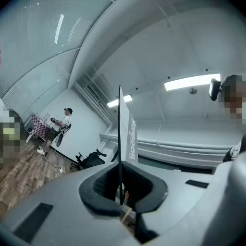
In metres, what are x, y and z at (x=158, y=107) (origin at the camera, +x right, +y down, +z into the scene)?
(1.341, -0.584, 2.547)

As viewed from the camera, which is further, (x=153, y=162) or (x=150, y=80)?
(x=153, y=162)

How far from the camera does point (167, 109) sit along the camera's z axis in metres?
2.43

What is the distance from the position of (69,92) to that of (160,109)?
3.84m

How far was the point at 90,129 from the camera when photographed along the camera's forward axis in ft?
11.24

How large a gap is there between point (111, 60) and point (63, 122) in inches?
97.78

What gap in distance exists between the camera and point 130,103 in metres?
3.11

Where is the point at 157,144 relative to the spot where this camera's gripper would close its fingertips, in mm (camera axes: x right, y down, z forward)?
(964, 567, 1817)

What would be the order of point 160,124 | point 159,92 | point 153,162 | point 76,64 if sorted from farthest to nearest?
1. point 160,124
2. point 153,162
3. point 159,92
4. point 76,64

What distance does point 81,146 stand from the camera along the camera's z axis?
9.759 feet

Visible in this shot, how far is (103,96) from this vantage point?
11.324 feet

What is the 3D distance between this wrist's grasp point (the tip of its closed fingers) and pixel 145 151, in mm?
2716

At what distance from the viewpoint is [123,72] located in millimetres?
2169

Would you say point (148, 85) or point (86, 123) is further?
point (86, 123)

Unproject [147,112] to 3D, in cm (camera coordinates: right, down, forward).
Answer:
(105.8, -44.1, 301.0)

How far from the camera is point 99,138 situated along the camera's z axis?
3.79 meters

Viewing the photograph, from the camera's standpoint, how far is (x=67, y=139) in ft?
8.30

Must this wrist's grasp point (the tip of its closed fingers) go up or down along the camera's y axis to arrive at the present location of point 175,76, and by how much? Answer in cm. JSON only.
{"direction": "up", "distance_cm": 129.9}

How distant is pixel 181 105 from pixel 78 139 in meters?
4.29

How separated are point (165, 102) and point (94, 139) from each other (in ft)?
11.83

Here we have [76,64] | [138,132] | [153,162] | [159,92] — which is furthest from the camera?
[138,132]

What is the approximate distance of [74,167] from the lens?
7.621 ft

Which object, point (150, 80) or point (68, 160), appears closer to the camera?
point (150, 80)

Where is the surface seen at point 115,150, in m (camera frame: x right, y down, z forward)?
(-0.371, 1.380, 3.527)

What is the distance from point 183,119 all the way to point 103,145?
3.93 meters

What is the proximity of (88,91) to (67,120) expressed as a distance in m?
1.69

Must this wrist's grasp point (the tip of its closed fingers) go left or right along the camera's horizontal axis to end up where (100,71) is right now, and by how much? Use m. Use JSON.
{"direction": "left", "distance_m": 0.894}
